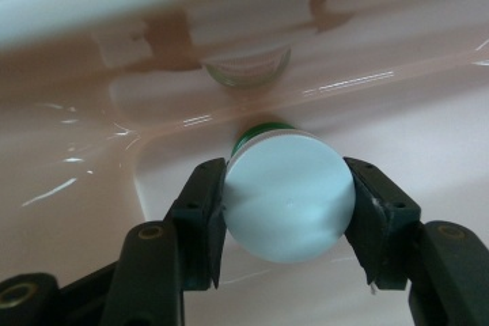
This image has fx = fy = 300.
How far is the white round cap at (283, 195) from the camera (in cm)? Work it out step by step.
Real size: about 4.0 cm
Opposite edges: (223, 195), (355, 195)
Size in the image = 355 - 223 = 132 px
Depth = focal length * real size / size in the image = 300 * 4.0 / 132 = 9.1 cm
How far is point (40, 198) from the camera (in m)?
0.148
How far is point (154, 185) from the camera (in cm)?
14.7
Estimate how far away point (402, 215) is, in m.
0.072
